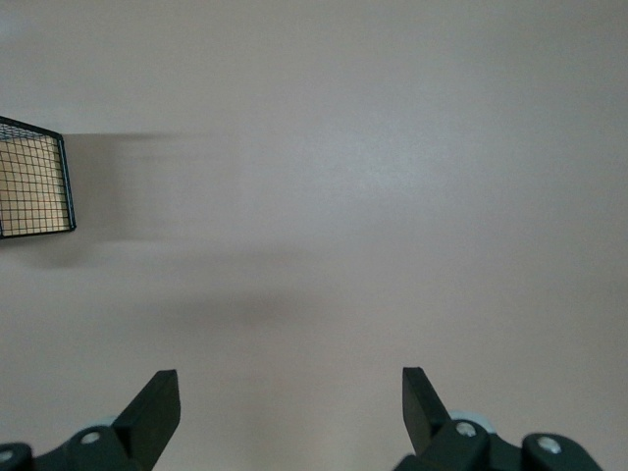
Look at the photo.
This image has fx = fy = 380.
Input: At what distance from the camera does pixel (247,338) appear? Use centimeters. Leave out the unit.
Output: 63.4
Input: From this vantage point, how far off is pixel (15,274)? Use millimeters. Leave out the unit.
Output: 627
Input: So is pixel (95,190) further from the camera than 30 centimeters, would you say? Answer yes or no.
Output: Yes.
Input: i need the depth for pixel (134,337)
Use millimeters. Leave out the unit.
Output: 635
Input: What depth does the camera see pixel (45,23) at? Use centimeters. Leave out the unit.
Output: 59.3
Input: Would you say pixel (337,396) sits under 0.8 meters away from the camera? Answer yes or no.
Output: Yes.
